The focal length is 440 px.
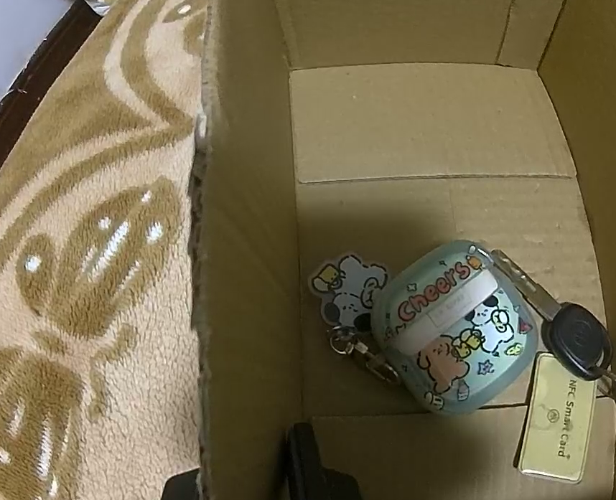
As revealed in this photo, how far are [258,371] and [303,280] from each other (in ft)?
0.272

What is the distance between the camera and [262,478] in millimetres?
88

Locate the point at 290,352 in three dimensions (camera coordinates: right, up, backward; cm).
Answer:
(-0.6, -3.3, -14.0)

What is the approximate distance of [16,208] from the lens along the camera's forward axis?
0.817 feet

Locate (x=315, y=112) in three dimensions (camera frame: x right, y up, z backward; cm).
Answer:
(0.5, 6.6, -20.7)

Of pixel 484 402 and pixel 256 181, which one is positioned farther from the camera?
pixel 484 402

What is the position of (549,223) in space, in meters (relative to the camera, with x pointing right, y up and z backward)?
(0.107, 0.016, -0.176)

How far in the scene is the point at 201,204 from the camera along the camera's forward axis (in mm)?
72

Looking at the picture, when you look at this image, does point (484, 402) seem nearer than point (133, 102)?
Yes

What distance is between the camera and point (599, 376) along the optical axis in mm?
147

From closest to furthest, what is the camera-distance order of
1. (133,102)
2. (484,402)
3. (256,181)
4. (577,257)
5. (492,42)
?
(256,181)
(484,402)
(577,257)
(492,42)
(133,102)

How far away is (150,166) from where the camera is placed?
0.233 meters

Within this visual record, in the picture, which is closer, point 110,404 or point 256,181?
point 256,181

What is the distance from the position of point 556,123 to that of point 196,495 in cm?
22.1

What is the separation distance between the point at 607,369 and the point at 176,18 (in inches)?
13.49

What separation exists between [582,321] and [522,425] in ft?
0.160

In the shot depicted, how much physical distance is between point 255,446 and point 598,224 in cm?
17.0

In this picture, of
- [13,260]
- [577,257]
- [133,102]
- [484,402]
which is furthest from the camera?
[133,102]

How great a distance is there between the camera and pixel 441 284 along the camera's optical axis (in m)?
0.148

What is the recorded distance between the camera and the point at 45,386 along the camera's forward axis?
19.3 cm

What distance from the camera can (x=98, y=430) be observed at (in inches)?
7.00

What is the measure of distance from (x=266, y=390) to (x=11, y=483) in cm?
18.9

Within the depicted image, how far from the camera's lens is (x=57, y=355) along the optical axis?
199 millimetres
